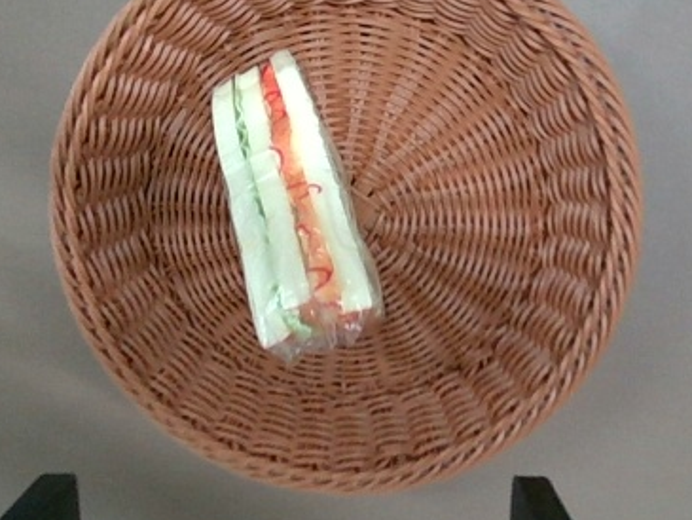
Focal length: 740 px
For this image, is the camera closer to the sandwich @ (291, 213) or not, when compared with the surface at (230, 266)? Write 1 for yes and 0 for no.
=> 1
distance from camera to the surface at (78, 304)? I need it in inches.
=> 15.0
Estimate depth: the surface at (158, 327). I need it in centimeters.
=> 40.9
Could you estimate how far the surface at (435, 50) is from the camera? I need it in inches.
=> 14.9
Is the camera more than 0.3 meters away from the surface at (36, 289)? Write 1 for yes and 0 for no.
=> 1
